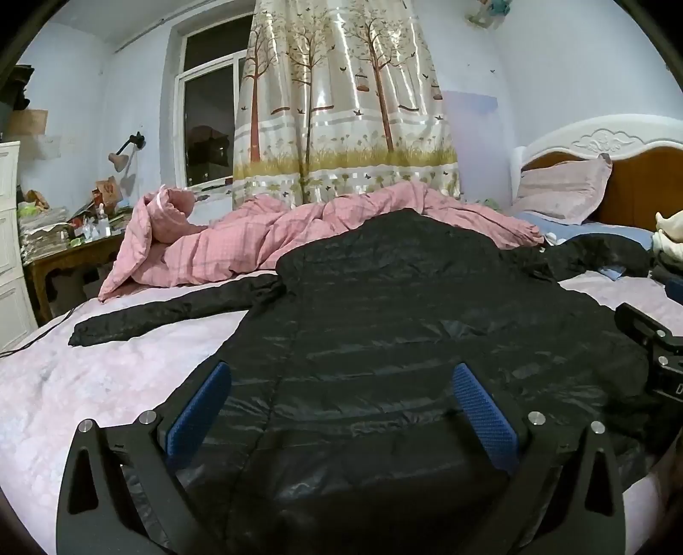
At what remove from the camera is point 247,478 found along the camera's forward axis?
0.367 feet

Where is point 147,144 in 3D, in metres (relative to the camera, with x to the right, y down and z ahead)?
(-1.305, -0.954, 1.222)

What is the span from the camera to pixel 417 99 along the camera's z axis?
3.601 feet

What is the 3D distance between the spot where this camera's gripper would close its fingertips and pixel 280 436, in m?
0.083

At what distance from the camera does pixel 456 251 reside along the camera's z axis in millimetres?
544

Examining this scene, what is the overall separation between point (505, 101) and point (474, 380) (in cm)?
186.1

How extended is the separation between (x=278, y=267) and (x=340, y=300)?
242 millimetres

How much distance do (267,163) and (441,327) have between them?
118.5cm

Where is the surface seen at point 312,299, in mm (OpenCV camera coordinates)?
(-46, 24, 433)

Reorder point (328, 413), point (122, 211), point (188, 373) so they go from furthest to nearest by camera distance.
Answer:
1. point (122, 211)
2. point (188, 373)
3. point (328, 413)

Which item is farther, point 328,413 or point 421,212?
point 421,212

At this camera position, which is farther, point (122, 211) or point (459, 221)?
point (122, 211)

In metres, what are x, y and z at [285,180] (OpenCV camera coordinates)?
(-0.265, -0.505, 1.183)

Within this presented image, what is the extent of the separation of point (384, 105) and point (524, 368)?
1.406 meters

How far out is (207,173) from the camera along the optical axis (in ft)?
4.833

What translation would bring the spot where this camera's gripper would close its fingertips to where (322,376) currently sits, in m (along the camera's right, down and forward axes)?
(-0.016, 0.049, 0.099)

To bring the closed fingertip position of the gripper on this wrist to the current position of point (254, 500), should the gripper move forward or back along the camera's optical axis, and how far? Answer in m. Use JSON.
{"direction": "back", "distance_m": 0.034}

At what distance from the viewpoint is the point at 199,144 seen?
1.417 m

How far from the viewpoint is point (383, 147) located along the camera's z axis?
117.6 centimetres

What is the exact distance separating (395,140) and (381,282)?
3.448 ft

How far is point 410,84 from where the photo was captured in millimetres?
1076

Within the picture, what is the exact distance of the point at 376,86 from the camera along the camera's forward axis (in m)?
1.072

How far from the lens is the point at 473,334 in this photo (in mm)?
261

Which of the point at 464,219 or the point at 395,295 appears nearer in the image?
the point at 395,295

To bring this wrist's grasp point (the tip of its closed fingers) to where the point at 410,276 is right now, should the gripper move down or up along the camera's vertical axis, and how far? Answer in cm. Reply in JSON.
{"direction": "up", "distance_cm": 5.2}

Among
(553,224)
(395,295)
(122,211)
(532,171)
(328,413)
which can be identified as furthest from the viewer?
(122,211)

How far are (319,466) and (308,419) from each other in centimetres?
5.9
